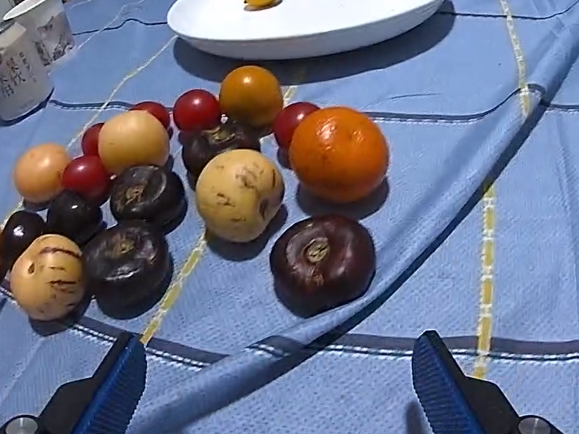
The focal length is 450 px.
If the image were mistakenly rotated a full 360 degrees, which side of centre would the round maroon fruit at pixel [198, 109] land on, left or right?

Left

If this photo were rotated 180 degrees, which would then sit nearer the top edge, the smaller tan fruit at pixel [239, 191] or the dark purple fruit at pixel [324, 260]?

The dark purple fruit

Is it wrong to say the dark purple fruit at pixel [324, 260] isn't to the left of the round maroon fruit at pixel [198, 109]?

No

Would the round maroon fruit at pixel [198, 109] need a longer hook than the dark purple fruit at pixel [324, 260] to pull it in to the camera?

Yes

